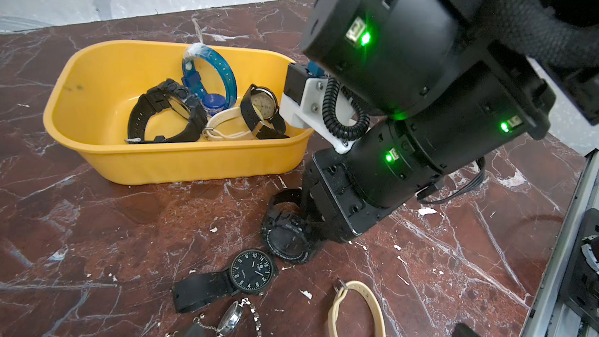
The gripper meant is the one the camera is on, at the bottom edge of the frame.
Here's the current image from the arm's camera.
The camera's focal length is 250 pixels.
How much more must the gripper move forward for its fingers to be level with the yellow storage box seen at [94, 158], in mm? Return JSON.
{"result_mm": 142}
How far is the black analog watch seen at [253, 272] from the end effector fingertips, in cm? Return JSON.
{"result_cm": 15.4}
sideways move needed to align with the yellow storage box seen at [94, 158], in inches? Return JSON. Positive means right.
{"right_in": -8.0}
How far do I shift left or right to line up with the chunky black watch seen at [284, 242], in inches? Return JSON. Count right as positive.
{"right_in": -1.7}
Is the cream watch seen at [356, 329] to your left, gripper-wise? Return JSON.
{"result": false}
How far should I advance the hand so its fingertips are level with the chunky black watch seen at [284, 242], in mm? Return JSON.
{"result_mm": 131}
